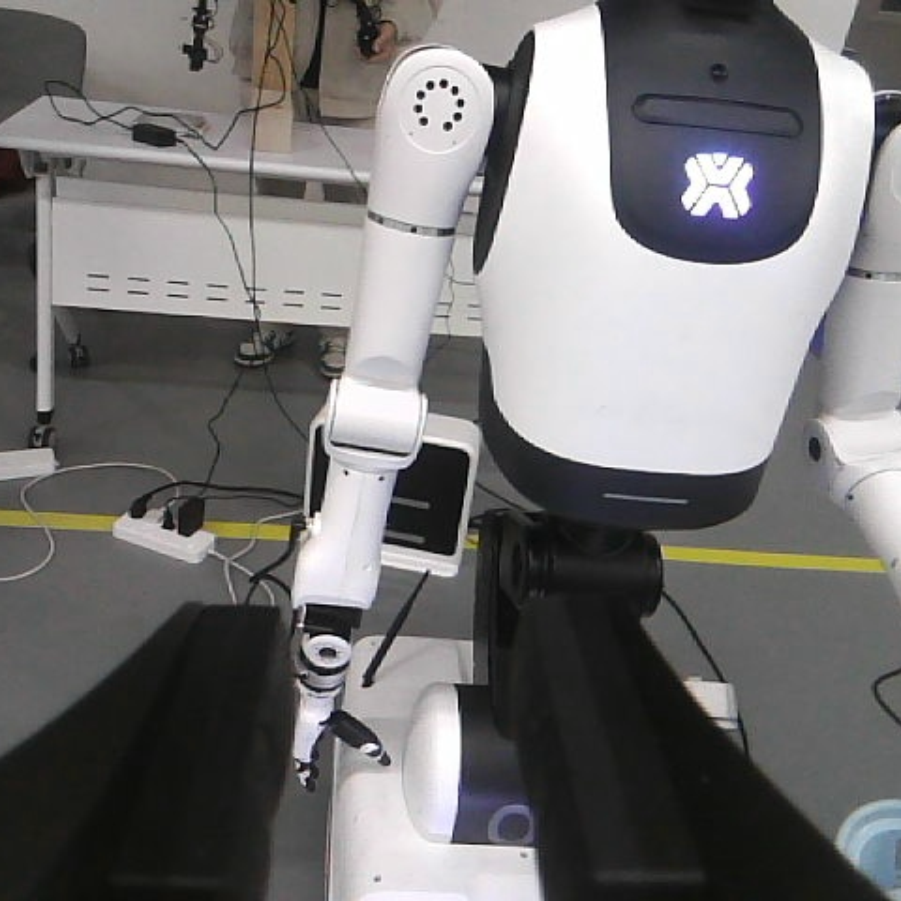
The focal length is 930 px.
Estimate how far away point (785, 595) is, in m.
2.15
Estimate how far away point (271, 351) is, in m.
2.98
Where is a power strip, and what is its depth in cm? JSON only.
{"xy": [137, 530], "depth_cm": 201.3}
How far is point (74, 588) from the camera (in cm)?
185.5
